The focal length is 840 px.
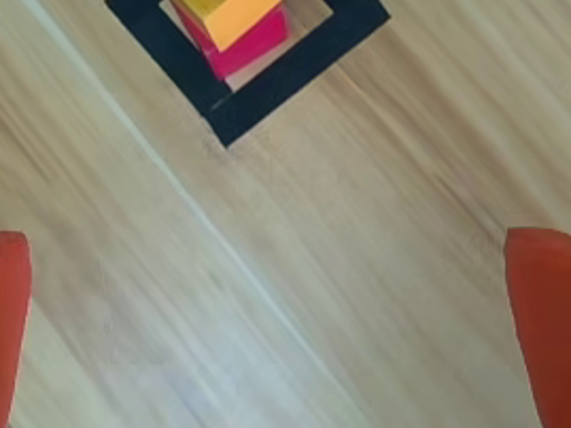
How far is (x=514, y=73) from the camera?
39.7 cm

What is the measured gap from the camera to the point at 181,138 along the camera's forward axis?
1.334 feet

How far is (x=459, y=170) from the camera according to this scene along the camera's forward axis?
0.393 m

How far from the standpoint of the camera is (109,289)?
0.399 meters

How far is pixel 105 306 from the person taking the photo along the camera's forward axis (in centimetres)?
39.8

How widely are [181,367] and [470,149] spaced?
16.9 centimetres

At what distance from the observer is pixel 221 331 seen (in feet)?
1.284

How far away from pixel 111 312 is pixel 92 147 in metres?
0.083

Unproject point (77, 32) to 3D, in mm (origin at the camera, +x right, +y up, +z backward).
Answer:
(-107, 93, -420)

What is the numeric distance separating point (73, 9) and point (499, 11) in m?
0.212

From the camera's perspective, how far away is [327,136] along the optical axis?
40.0cm

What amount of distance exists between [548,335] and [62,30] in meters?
0.347

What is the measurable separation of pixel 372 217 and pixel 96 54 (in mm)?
161

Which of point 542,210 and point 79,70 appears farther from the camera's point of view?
point 79,70

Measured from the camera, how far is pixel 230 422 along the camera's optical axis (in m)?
0.385

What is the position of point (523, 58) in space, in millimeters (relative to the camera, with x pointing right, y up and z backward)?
(111, 73, -398)

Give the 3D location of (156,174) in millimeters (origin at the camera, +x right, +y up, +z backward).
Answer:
(-64, 19, -405)

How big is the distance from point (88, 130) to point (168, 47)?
0.190 feet

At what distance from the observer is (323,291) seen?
39.0 cm
